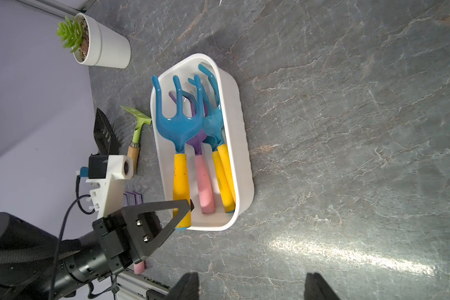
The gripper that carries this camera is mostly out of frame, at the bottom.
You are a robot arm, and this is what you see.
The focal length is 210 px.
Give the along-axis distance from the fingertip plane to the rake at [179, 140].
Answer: Around 22.3 cm.
